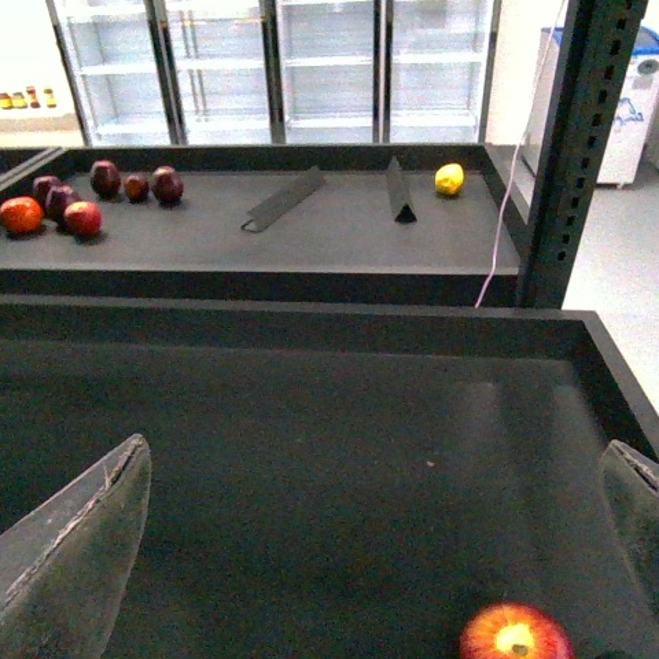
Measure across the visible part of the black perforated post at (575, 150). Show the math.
True span ~ 7.2 cm
Edges: (544, 142), (602, 158)
Apparent span = sqrt((602 - 544)**2 + (158 - 142)**2) = 60 px
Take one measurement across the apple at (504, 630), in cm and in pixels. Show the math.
True span ~ 7.3 cm
Edges: (464, 630), (563, 630)
Apparent span = 563 - 464 = 99 px
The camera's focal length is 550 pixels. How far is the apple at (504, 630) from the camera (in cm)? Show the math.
Distance = focal length * true span / apparent span = 550 * 7.3 / 99 = 40.6 cm
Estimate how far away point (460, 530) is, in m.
0.563
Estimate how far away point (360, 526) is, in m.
0.570
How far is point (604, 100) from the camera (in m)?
0.620
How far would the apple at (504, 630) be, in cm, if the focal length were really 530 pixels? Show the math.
Distance = focal length * true span / apparent span = 530 * 7.3 / 99 = 39.1 cm
